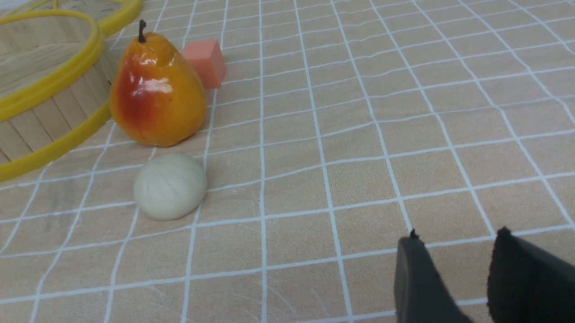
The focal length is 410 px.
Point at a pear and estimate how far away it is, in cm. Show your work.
Pixel: (155, 90)
Edges: (125, 132), (184, 56)
Span in pixels = √((184 − 125)² + (132 − 56)²) = 96 px
Physical span ≈ 8.0 cm
Distance = focal length × physical span ÷ span in pixels = 410 × 8.0 ÷ 96 = 34.2 cm
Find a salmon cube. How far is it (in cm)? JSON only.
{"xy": [204, 63], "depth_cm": 40.5}
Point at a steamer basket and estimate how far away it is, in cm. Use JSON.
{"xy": [50, 90], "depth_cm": 34.9}
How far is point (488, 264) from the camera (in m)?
0.243
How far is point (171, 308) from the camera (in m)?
0.247
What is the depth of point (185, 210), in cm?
29.1
